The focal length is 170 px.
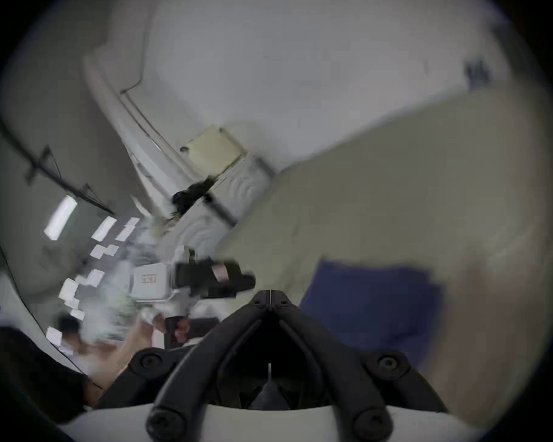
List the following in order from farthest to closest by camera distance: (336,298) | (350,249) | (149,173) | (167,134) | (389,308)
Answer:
(149,173), (167,134), (350,249), (336,298), (389,308)

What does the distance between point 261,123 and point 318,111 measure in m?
0.547

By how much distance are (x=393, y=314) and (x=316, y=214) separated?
0.376 m

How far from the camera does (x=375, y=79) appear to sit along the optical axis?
63.7cm

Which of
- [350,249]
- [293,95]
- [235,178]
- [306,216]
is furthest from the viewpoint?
[235,178]

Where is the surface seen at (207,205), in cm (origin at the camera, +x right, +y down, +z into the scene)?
(-53.5, -12.0, 126.5)

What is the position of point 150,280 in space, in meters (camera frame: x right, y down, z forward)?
(-0.202, 0.097, 0.220)

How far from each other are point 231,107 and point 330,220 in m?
1.507

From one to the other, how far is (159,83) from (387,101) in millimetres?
2605

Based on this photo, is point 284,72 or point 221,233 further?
point 221,233

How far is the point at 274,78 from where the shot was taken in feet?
3.104

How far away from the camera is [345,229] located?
0.370 metres

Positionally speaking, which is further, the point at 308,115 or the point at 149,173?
the point at 149,173

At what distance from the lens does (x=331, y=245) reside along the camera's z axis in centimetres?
37.0

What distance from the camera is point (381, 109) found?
2.469ft

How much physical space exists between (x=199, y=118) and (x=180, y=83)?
51.5 cm

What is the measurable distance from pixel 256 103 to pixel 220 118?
1.842 ft

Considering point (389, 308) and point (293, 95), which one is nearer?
point (389, 308)

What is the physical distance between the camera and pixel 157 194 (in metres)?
2.269

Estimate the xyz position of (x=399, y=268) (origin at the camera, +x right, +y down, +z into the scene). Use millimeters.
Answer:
(183, 71, 209)

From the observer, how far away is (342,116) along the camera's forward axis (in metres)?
0.942

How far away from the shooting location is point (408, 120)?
48.5 cm

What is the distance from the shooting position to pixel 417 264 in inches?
7.43
